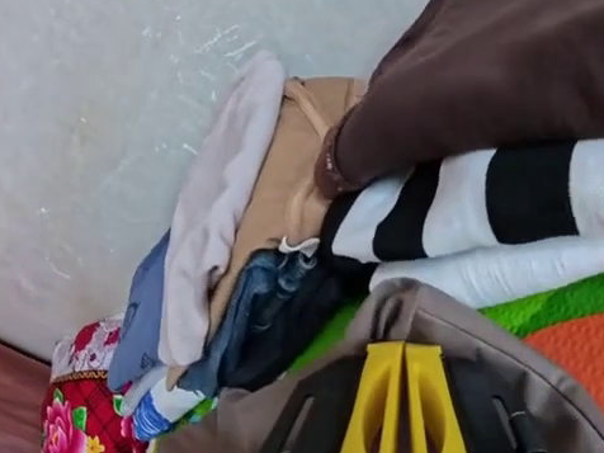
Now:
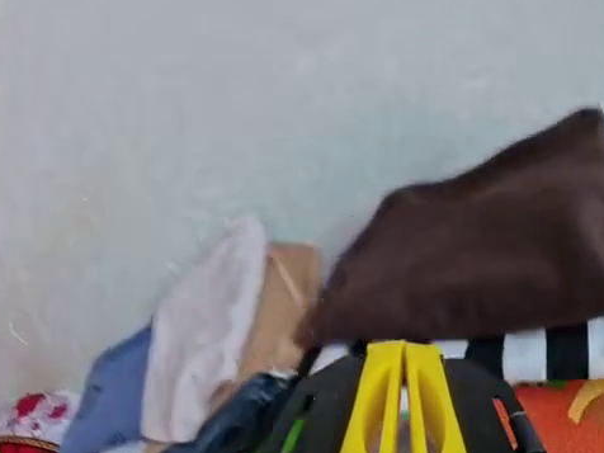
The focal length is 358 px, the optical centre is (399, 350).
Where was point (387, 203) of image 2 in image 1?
out of view
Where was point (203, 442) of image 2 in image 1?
[214, 359]
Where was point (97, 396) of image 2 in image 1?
[134, 315]
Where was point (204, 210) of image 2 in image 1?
[205, 66]
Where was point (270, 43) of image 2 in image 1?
out of view
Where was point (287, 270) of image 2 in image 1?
[312, 104]
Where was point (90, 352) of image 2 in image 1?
[131, 265]
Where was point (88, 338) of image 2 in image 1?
[123, 252]
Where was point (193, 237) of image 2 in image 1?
[201, 104]
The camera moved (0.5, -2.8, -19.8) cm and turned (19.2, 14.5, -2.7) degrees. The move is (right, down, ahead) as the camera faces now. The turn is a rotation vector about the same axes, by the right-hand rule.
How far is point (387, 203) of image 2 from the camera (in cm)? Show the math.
Match in image 1: out of view, so can't triangulate
Depth ≈ 56.0 cm
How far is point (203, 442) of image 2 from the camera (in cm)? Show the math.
Match in image 1: (214, 359)
Lens distortion: too large to triangulate
Depth ≈ 48.3 cm
